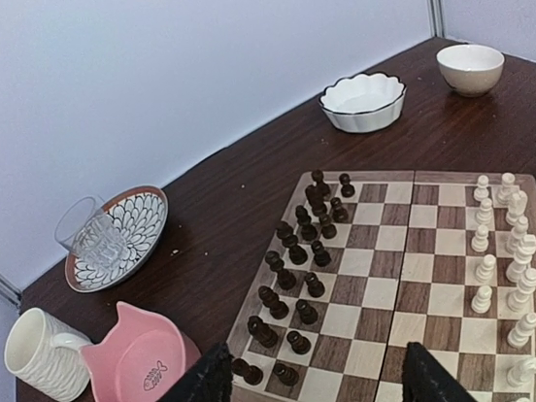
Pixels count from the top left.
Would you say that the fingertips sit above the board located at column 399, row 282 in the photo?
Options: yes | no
no
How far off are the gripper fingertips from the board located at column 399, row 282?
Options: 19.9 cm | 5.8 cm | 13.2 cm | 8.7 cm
19.9 cm
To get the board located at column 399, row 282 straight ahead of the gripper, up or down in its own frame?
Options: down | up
down
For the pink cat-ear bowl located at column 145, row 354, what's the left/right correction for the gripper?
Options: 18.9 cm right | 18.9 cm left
18.9 cm left
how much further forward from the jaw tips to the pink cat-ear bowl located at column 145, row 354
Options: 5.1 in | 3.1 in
5.1 in
